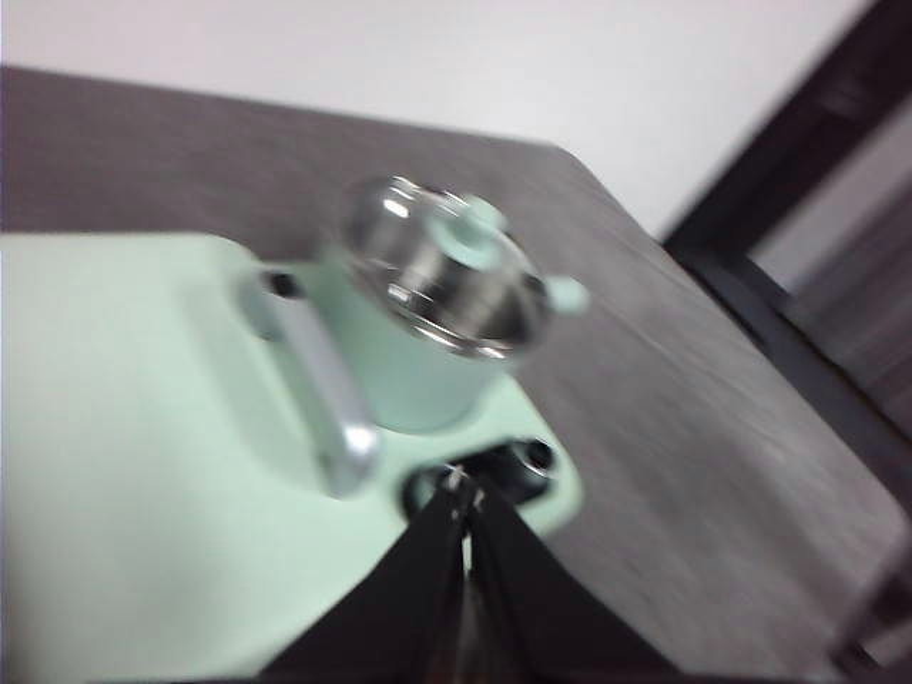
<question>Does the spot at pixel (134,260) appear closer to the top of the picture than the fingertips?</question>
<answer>Yes.</answer>
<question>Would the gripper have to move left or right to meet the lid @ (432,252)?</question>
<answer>left</answer>
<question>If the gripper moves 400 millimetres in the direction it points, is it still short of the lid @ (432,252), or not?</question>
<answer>No.</answer>
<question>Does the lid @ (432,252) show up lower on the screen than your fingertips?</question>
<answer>No.</answer>
